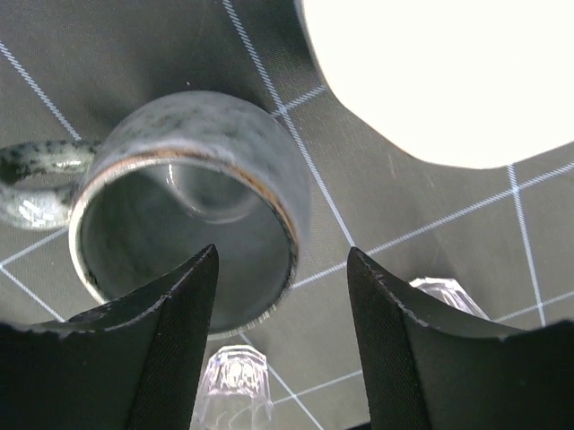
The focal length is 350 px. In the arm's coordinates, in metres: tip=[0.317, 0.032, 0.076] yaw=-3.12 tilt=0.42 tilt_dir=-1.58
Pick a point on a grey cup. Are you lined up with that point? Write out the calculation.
Grey cup: at (244, 172)
Where the gripper would land: (281, 256)
Offset right in the image ≈ -0.012 m
Offset up in the image ≈ 0.045 m
Image right, in the arm's axes = (cos(yaw), sin(yaw)) = (cos(-3.12), sin(-3.12)) = (-1.000, -0.022)
Image up, in the arm's axes = (-sin(yaw), cos(yaw)) = (0.022, -1.000)
Move = offset right × image right + offset up × image up = -0.012 × (-1.000, -0.022) + 0.045 × (0.022, -1.000) = (0.013, -0.045) m
Target = tip + move = (0.317, 0.032) + (0.013, -0.045) = (0.330, -0.013) m
Distance to move = √(0.013² + (-0.045)²) = 0.047 m
Lined up (within 0.02 m)? 0.047 ≥ 0.02, so no
